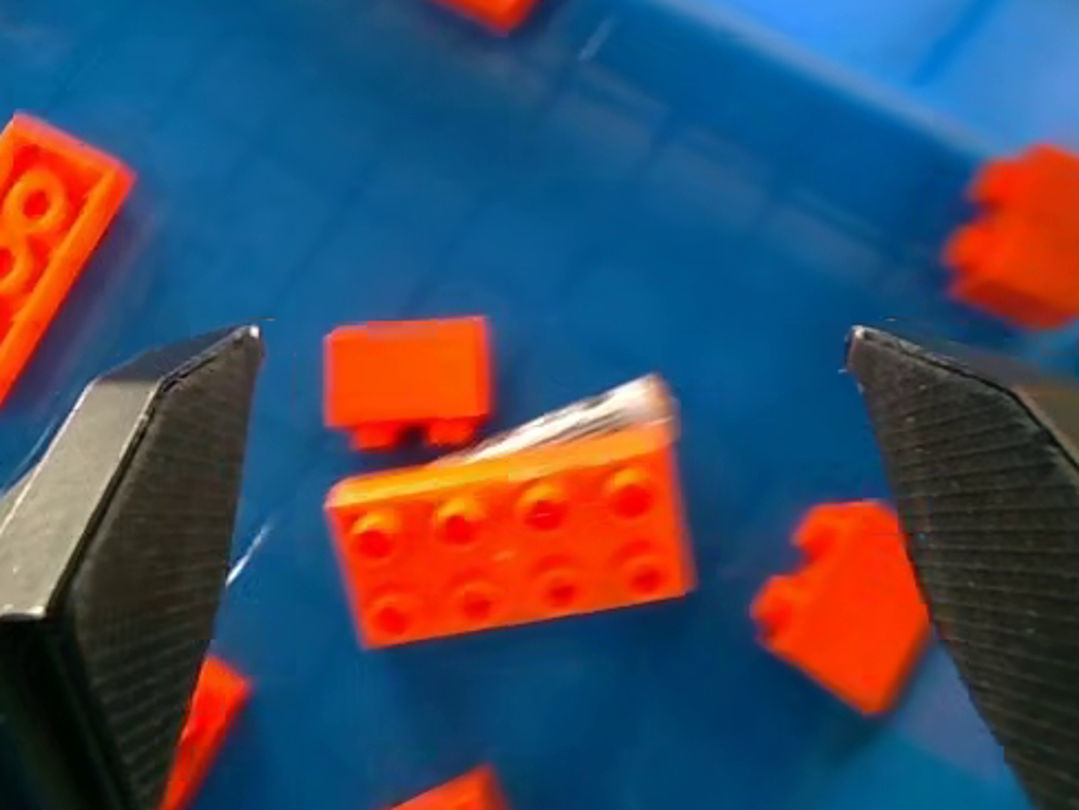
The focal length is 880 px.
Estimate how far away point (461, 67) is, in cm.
18.9
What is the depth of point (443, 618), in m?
0.15
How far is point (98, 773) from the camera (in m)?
0.06
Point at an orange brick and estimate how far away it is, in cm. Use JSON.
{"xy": [509, 527], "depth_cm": 14.6}
